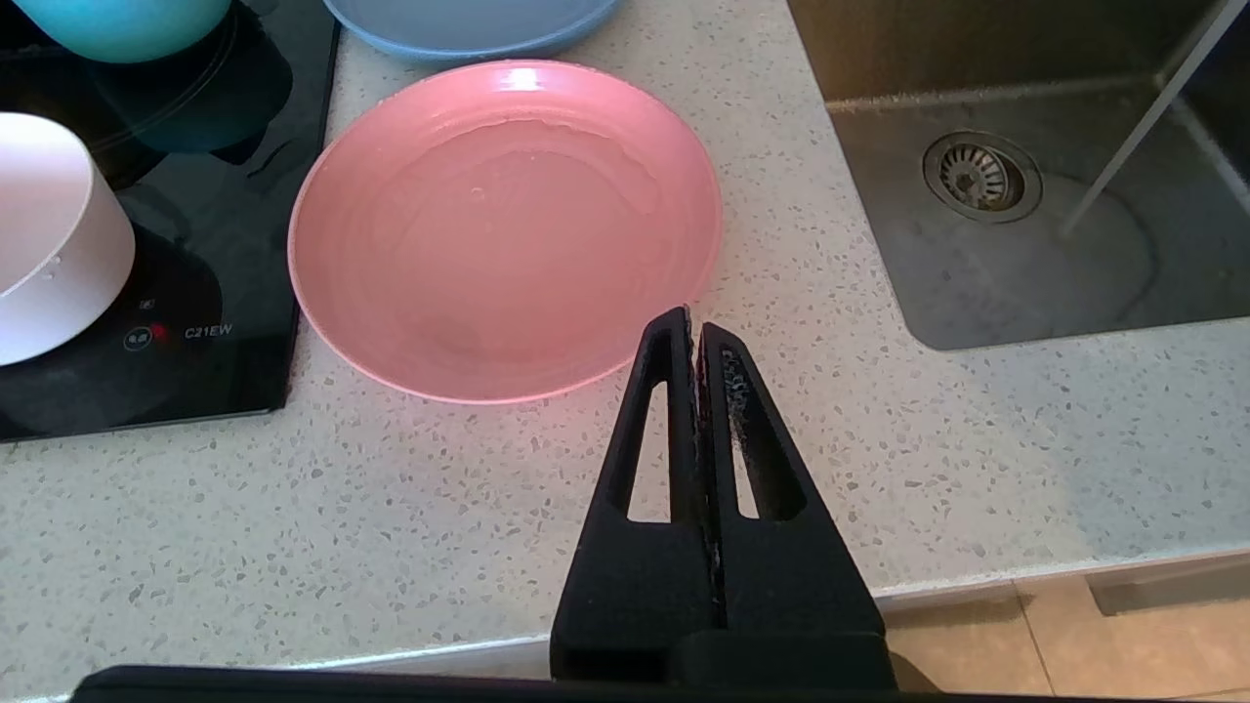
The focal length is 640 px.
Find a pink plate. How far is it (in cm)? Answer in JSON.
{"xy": [503, 229], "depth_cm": 33.3}
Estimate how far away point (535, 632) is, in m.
0.245
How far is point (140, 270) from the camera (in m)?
0.320
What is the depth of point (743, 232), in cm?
32.5
